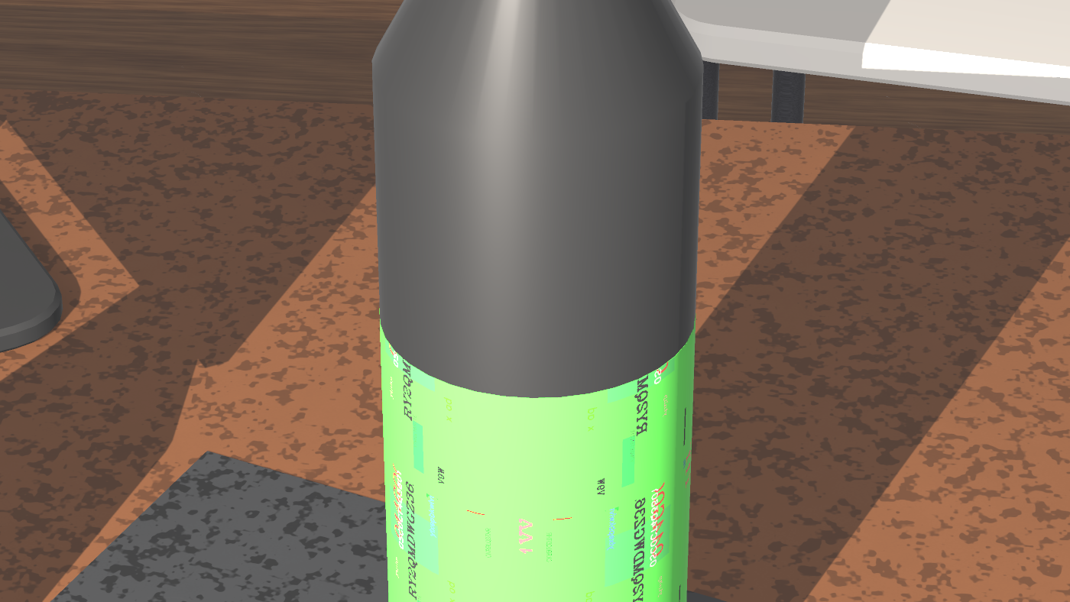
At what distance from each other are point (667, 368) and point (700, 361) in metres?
0.289

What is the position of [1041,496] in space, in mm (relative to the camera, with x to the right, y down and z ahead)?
(174, 67, 1030)

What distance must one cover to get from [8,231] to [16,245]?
1.2cm

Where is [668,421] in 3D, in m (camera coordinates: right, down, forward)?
(0.037, 0.033, 0.825)

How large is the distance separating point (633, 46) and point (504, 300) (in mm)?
75

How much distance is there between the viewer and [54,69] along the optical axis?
10.121 ft

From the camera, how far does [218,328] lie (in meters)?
1.123

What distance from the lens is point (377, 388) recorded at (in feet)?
3.570

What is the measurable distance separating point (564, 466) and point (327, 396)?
0.285 m

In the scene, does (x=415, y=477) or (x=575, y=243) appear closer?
(x=575, y=243)

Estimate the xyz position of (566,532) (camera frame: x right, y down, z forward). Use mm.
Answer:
(9, 64, 823)

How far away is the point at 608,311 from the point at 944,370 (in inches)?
13.22

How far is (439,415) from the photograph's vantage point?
81.3 centimetres

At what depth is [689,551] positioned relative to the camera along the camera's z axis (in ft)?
3.291

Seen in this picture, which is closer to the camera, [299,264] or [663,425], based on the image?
[663,425]

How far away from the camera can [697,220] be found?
81.4 centimetres

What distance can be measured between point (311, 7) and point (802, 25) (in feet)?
3.825

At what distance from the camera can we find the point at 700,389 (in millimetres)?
1088

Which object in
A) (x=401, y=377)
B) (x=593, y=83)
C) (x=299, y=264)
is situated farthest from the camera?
(x=299, y=264)

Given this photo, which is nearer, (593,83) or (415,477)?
(593,83)

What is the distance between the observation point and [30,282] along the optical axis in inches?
44.59

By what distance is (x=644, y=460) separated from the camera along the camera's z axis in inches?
32.41

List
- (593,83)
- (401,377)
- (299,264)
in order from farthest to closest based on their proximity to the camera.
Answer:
1. (299,264)
2. (401,377)
3. (593,83)
